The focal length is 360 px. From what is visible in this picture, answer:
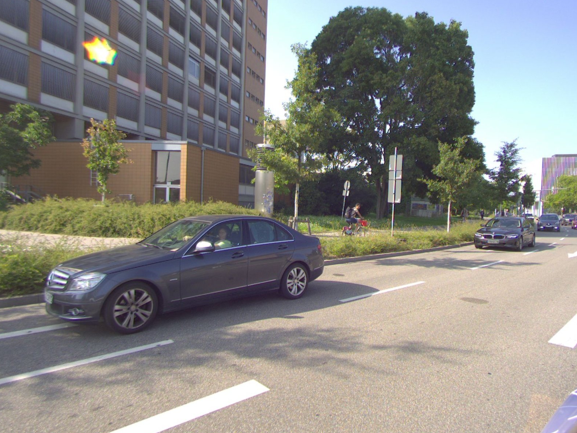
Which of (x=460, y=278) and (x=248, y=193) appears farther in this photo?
(x=248, y=193)

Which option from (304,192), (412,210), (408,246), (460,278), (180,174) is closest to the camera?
(460,278)

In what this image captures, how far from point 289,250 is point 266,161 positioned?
4.79m

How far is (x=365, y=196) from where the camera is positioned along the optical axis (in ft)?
137

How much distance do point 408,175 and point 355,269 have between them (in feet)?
67.9

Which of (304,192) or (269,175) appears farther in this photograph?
(304,192)

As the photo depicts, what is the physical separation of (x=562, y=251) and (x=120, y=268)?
17.3m

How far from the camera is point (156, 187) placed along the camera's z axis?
23.8 m

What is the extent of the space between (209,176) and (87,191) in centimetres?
814

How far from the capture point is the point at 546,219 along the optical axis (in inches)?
1335

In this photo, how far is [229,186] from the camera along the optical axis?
2715cm

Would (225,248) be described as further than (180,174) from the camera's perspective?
No

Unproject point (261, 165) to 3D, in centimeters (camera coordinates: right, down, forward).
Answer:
(-80, -144, 1059)

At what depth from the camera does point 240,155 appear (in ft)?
177

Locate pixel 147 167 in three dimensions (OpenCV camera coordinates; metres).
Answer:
(-9.00, -2.99, 23.19)

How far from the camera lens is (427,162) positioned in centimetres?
3288

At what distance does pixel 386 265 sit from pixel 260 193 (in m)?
8.77

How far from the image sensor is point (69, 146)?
24.5m

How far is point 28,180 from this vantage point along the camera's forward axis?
25.4 metres

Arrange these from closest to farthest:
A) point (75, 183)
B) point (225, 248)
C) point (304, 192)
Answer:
point (225, 248) < point (75, 183) < point (304, 192)

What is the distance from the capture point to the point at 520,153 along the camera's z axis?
26815 mm

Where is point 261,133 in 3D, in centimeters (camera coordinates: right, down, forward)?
(-82, -239, 1082)

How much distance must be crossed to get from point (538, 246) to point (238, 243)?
680 inches
